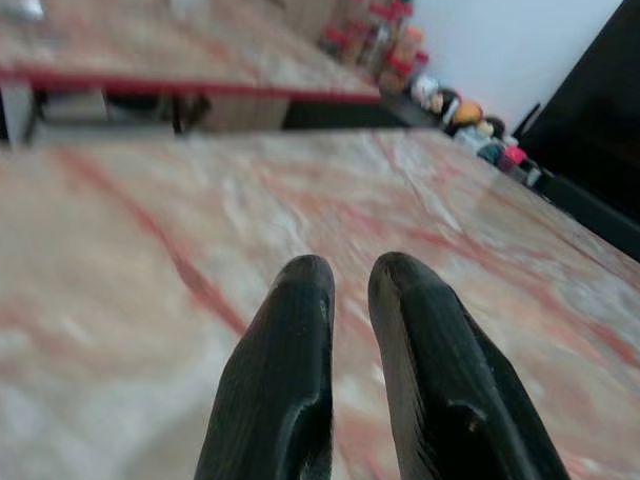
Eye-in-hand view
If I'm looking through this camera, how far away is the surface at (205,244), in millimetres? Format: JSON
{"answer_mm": 345}
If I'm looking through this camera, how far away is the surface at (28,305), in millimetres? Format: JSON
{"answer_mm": 249}
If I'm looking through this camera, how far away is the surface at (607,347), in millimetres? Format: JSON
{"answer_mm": 461}
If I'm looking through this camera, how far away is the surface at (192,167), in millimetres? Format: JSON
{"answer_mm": 428}
